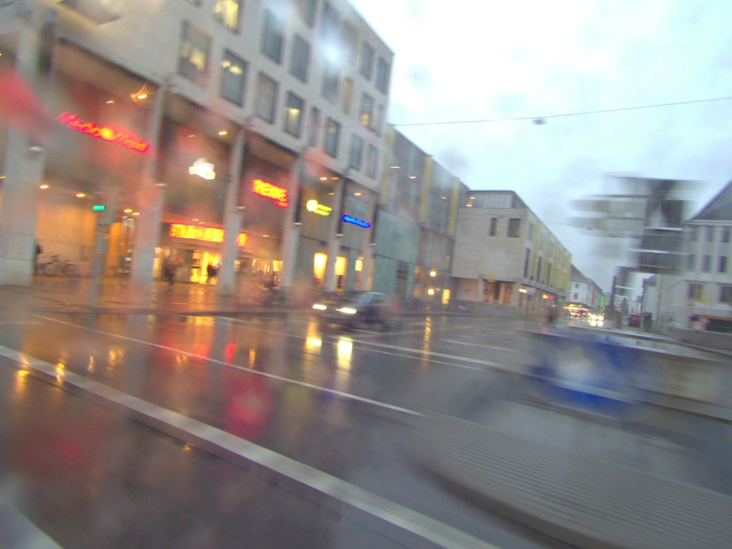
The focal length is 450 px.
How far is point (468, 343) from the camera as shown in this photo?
15.5m

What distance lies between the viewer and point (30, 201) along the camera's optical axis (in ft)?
55.9

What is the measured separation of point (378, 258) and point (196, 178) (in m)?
23.1

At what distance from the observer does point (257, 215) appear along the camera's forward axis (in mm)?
31533

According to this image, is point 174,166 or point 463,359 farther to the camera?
point 174,166

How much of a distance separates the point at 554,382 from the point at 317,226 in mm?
34727

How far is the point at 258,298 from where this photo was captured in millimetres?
22339

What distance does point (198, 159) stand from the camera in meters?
27.1

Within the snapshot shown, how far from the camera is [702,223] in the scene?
169 feet

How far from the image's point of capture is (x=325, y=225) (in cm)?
3850

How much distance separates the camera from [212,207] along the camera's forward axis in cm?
2830

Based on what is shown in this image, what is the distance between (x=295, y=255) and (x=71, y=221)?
12699mm

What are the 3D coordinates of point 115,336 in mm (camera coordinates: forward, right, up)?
(9077, -5045, -1210)

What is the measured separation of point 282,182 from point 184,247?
27.2 feet

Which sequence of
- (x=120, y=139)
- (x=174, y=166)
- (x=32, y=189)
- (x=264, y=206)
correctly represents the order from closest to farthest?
(x=32, y=189)
(x=120, y=139)
(x=174, y=166)
(x=264, y=206)

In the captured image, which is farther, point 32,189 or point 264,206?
point 264,206

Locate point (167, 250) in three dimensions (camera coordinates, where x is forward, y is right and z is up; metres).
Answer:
(34.84, -15.25, 1.77)

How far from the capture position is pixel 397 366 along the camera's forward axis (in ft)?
29.6

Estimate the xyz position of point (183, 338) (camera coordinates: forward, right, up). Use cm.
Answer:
(994, -402, -136)

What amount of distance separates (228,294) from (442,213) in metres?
40.7

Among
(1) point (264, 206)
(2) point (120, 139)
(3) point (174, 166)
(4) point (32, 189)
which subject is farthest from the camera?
(1) point (264, 206)

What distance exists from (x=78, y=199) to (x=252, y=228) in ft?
34.7

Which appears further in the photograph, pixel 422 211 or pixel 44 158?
pixel 422 211
